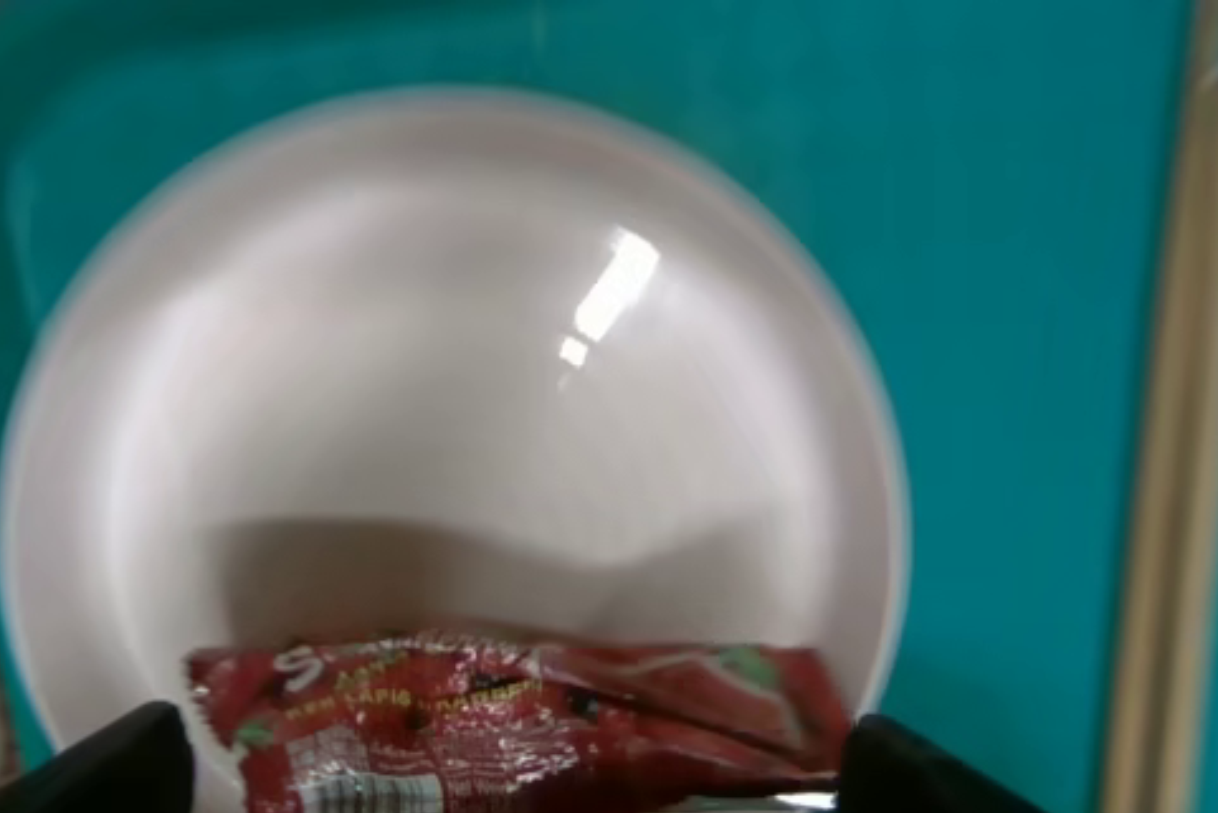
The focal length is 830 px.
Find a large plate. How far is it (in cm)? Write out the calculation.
Position in the image: (452, 376)
Edge pixels: (11, 428), (879, 387)
Apparent size = √((879 − 11)² + (428 − 387)²) = 869 px
Physical size ≈ 17.5 cm
Depth = focal length × physical size / apparent size = 830 × 17.5 / 869 = 16.7 cm
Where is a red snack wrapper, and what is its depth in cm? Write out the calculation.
Position in the image: (441, 743)
Edge pixels: (238, 764), (841, 708)
Apparent size = √((841 − 238)² + (764 − 708)²) = 606 px
Physical size ≈ 12.9 cm
Depth = focal length × physical size / apparent size = 830 × 12.9 / 606 = 17.7 cm
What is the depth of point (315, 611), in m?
0.189
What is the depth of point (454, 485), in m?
0.185
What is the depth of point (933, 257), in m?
0.186
